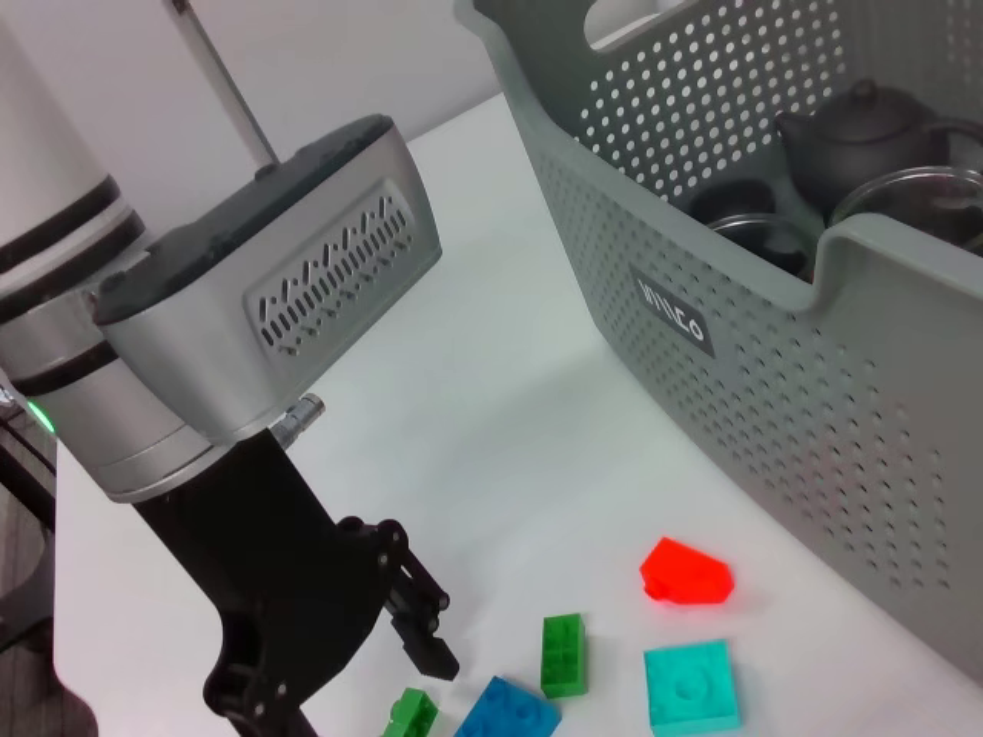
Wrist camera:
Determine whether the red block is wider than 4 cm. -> no
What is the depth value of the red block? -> 37.5 cm
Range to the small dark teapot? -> 50.1 cm
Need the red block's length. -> 3.5 cm
